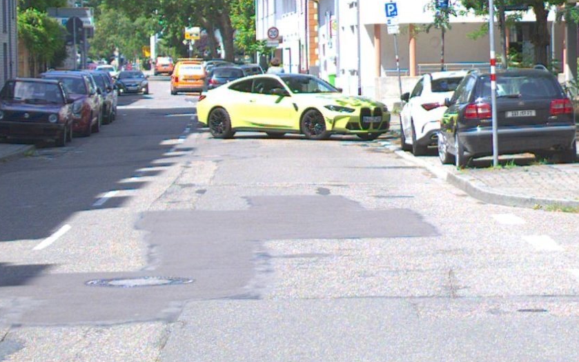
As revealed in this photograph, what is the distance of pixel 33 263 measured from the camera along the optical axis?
19165 millimetres

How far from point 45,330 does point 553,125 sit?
1936 cm

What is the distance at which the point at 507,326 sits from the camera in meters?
13.9

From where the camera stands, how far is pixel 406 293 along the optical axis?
52.1ft

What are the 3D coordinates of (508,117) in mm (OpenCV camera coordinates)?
(3037, -874, 32803)

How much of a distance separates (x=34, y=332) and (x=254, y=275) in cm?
329

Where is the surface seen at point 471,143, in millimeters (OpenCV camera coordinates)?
(2755, -552, 35651)

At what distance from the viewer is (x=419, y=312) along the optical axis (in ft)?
48.3

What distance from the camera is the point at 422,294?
15.9 m

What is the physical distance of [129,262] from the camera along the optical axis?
18966 millimetres

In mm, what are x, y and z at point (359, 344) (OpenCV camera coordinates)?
(386, 896, 13084)

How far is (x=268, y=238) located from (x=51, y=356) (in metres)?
8.15

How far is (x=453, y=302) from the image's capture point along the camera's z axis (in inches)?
607

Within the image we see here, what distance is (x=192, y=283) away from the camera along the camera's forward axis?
16.7 m

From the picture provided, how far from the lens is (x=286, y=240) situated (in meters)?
20.8

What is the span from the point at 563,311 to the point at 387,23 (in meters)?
63.7
